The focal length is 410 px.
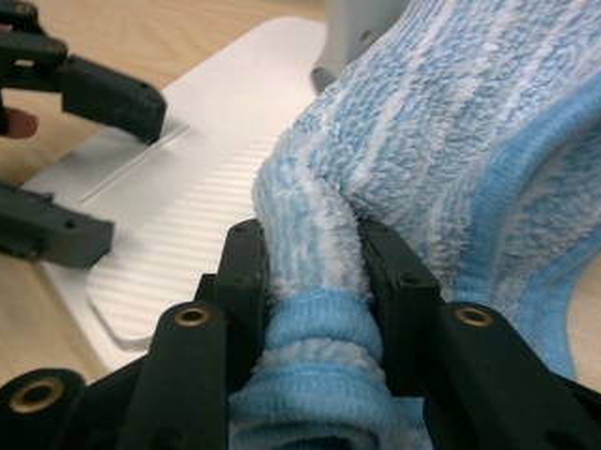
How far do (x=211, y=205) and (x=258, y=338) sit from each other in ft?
0.25

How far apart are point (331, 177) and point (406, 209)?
0.063ft

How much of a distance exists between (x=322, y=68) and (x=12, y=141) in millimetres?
187

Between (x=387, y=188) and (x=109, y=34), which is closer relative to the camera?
(x=387, y=188)

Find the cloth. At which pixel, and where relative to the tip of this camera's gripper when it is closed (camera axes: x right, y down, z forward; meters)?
(476, 120), offset (0.037, -0.029, -0.021)

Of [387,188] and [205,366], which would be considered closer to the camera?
[205,366]

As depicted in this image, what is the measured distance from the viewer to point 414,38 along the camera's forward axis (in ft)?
0.31

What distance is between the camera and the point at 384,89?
0.09 meters

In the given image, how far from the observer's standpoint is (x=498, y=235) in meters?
0.09

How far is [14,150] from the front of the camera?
0.21m

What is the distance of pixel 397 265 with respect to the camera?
77 mm

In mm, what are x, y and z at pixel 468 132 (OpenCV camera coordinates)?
(37, -20, 92)

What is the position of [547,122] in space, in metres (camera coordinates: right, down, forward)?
(0.049, -0.021, 0.085)

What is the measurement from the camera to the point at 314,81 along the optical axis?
0.432 feet

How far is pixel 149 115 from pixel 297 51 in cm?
8.1

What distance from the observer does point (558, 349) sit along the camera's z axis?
4.00 inches

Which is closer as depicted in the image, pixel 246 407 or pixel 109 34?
pixel 246 407

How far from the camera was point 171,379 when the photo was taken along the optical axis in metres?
0.05
